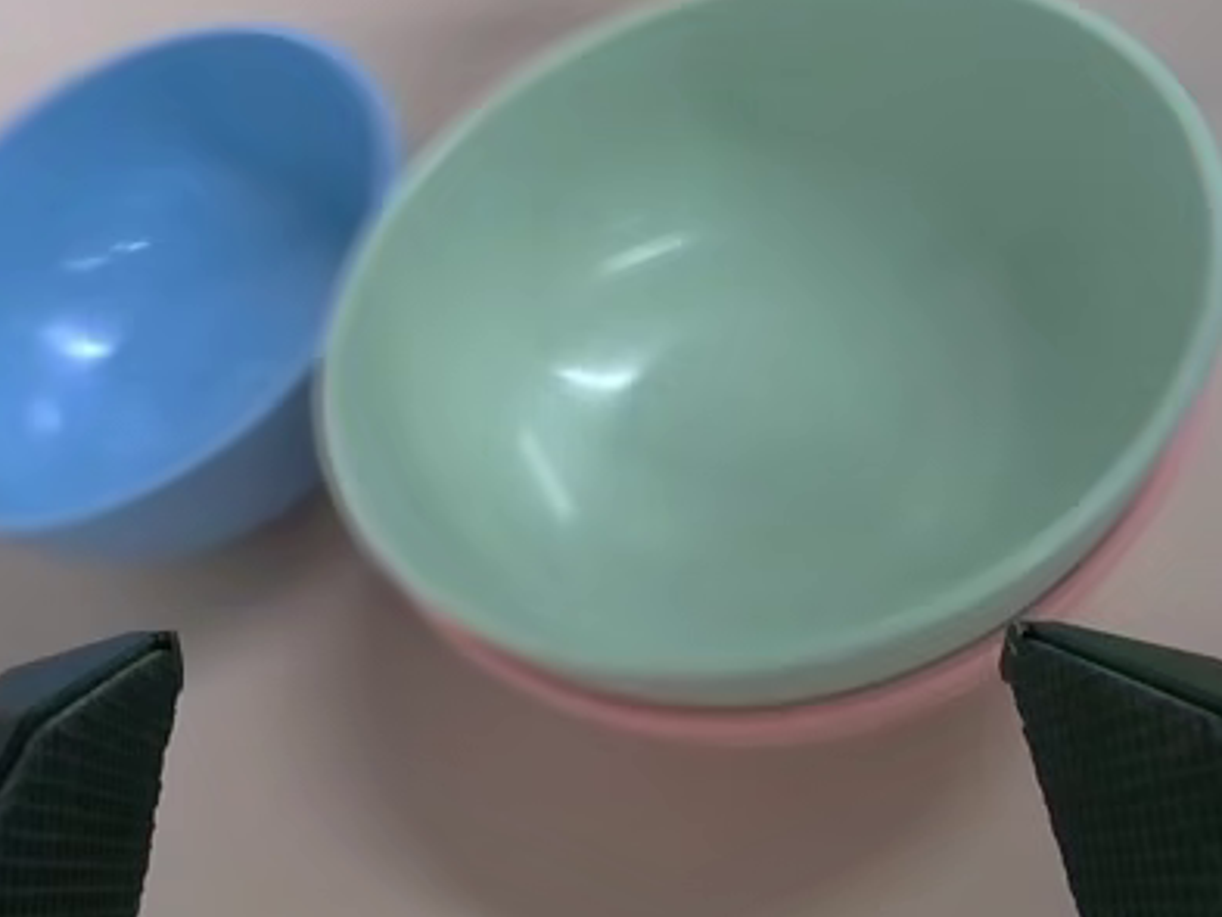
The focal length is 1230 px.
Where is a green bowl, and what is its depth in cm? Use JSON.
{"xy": [797, 315], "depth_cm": 25.3}
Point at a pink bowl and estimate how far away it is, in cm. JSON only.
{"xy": [872, 710], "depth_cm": 18.4}
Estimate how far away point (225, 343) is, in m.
0.314
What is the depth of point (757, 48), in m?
0.229
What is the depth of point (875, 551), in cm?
22.7
